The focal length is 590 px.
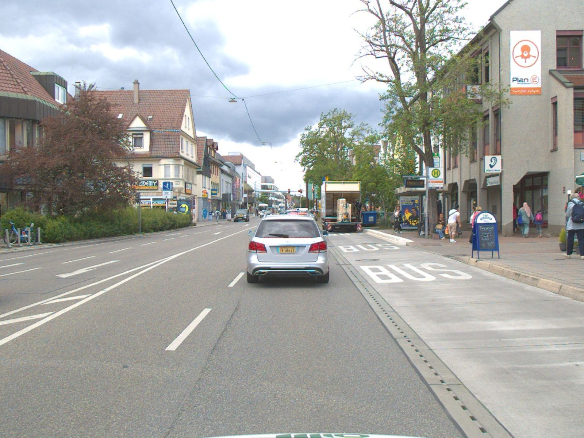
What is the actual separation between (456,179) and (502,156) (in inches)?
358

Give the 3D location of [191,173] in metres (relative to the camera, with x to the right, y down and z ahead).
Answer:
(-12.57, -5.39, 73.40)

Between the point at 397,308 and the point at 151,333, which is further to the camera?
the point at 397,308

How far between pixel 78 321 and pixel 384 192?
40089 millimetres

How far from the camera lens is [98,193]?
3647 centimetres

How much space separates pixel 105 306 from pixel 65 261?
10710 mm

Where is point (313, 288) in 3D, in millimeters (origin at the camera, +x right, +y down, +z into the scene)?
(441, 1346, 11917)

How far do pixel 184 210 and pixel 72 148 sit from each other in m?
26.8

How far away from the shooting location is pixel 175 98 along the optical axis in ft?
231

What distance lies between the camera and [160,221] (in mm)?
44627

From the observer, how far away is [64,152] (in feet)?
104

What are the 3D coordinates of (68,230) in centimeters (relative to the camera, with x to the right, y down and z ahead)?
(-1168, 59, 3081)

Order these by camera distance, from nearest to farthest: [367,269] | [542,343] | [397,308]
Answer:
[542,343]
[397,308]
[367,269]

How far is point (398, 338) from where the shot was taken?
7244 millimetres

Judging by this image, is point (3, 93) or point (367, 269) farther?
point (3, 93)

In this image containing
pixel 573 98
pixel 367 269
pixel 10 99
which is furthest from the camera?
pixel 10 99

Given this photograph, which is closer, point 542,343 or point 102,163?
point 542,343

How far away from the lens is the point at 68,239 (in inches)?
1241

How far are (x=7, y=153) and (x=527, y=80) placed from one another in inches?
1175

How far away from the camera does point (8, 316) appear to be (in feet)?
28.1

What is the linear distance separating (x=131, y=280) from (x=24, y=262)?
801 centimetres

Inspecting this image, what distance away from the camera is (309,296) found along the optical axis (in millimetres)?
10897

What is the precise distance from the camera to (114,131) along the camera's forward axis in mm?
32735
